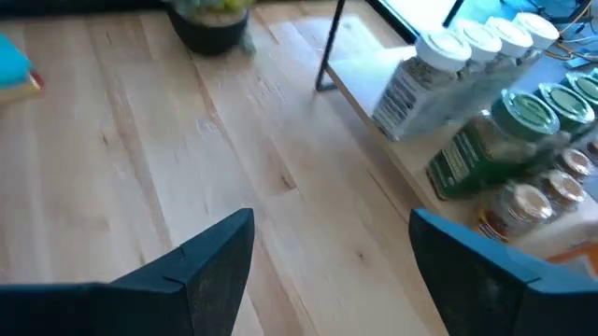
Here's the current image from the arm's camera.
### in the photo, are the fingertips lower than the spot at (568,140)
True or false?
true

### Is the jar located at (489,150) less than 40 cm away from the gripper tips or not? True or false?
true

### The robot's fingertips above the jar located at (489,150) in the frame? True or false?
false

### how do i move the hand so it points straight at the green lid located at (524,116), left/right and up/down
right: 14.8 cm and up: 1.5 cm

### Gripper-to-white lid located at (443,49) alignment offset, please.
right: 10.2 cm and up: 6.0 cm

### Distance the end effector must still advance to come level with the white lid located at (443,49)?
16.6 cm

